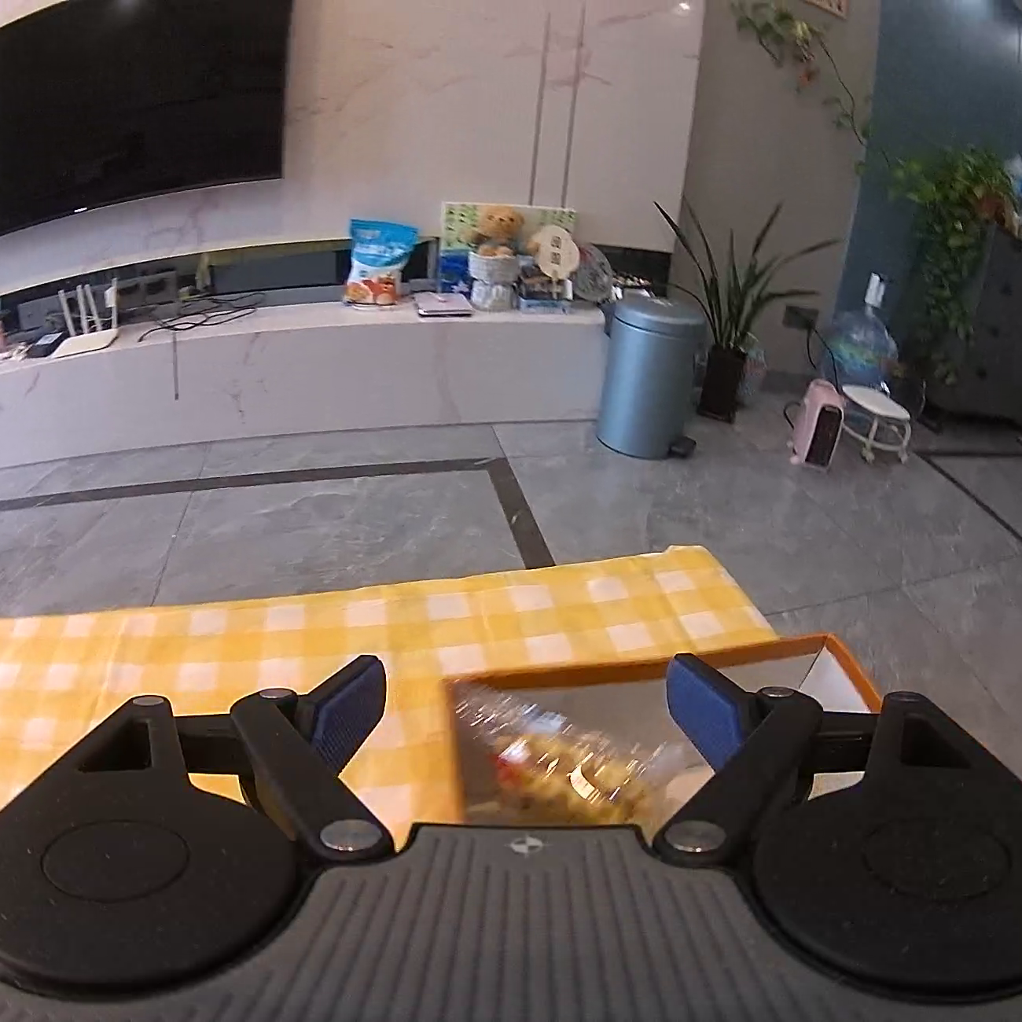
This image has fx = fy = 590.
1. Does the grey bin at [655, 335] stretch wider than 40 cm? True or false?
false
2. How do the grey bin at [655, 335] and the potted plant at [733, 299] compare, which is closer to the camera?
That's the grey bin.
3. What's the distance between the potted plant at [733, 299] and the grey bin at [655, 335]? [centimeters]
I get 49.0 cm.
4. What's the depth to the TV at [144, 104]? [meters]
The TV at [144, 104] sits about 0.969 m away.
